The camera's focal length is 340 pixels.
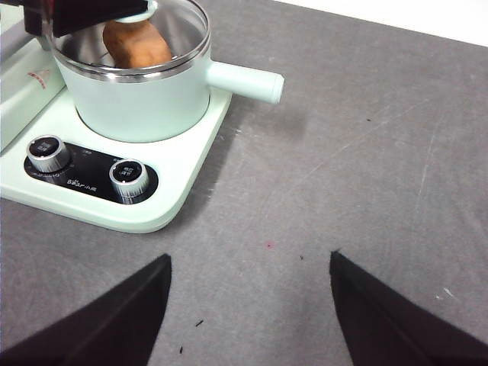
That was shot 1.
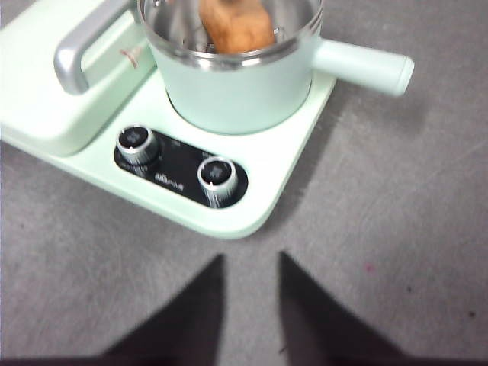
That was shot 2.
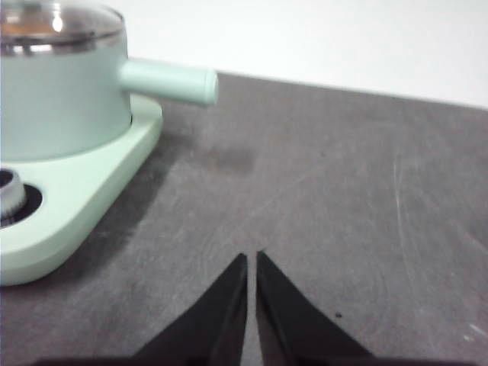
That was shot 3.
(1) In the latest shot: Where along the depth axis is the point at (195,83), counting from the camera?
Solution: 28.7 cm.
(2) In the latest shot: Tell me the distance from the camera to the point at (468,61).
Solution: 64.3 cm.
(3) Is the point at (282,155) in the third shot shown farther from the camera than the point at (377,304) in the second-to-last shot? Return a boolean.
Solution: True
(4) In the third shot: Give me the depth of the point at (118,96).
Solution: 29.8 cm.
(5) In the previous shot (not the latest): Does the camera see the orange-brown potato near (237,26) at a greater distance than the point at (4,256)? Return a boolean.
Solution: False
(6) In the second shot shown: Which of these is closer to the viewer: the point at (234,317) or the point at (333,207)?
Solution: The point at (234,317).
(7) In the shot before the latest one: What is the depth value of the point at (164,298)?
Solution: 31.5 cm.
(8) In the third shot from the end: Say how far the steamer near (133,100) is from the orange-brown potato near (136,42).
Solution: 6.5 cm.
